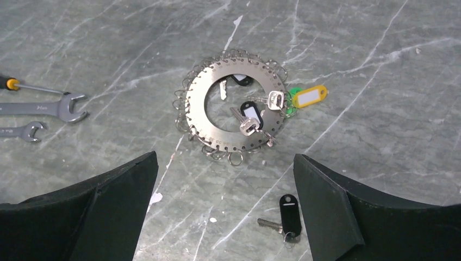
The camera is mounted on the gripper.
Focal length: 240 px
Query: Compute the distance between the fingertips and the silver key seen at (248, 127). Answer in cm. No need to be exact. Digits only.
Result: 16
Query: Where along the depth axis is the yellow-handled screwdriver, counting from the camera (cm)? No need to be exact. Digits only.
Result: 37
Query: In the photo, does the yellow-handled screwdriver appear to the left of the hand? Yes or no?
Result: yes
